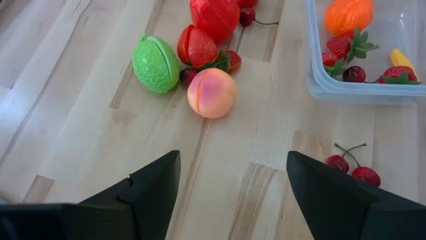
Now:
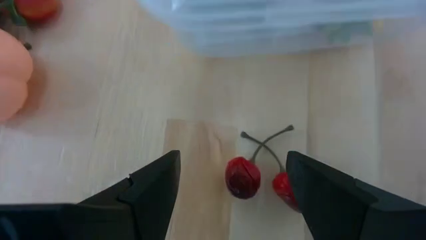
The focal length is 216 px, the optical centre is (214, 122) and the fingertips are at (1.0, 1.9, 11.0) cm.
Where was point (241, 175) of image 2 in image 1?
[336, 165]
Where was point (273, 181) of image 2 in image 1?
[354, 171]
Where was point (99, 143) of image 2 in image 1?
[258, 137]
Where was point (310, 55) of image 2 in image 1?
[377, 106]
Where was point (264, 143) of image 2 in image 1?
[348, 151]
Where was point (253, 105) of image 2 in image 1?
[342, 129]
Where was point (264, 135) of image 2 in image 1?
[348, 146]
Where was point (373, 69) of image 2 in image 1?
[417, 120]
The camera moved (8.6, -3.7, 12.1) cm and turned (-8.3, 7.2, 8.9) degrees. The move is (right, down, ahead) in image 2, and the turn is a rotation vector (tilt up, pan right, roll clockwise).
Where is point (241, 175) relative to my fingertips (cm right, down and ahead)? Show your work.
Match in image 1: (336, 165)
Lens distortion: small
With the camera's turn undone = (336, 165) rotated by (8.3, -7.2, -8.9) degrees = (304, 116)
Disparity in x = 304 - 241 = 63 px
Pixels from centre = 304 - 214 = 90 px
Depth = (focal length * move right - pixels from centre * move ahead) / disparity = (216 * 8.6 - 90 * 12.1) / 63 = (1857.6 - 1089) / 63 = 768.6 / 63 = 12.2 cm
Right of the camera = (x - centre x) * depth / focal length = (241 - 214) * 12.2 / 216 = 1.5 cm
Down from the camera = (y - centre y) * depth / focal length = (175 - 122) * 12.2 / 216 = 3.0 cm
Offset = (right, down, depth) - fingertips = (1.5, 3.0, 12.2) - (1.0, 1.9, 11.0) = (0.5, 1.1, 1.2) cm
Between the fingers? maybe
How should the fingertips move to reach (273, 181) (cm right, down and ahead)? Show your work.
Match in image 1: (354, 171)
Lens distortion: small
With the camera's turn undone = (354, 171) rotated by (8.3, -7.2, -8.9) degrees = (320, 119)
Disparity in y = 119 - 181 = -62 px
Pixels from centre = 119 - 122 = -3 px
Depth = (focal length * move down - pixels from centre * move ahead) / disparity = (216 * (-3.7) - (-3) * 12.1) / (-62) = (-799.2 - (-36.3)) / (-62) = -762.9 / (-62) = 12.3 cm
Right of the camera = (x - centre x) * depth / focal length = (273 - 214) * 12.3 / 216 = 3.4 cm
Down from the camera = (y - centre y) * depth / focal length = (181 - 122) * 12.3 / 216 = 3.4 cm
Offset = (right, down, depth) - fingertips = (3.4, 3.4, 12.3) - (1.0, 1.9, 11.0) = (2.4, 1.5, 1.3) cm
Between the fingers? no
